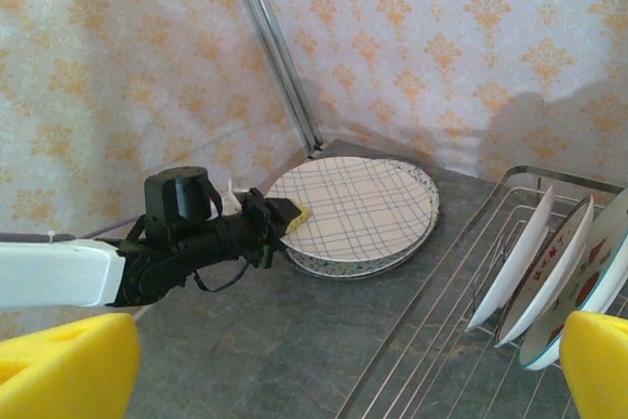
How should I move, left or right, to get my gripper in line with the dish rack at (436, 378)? right
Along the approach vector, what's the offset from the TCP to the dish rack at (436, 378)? about 25.8 cm
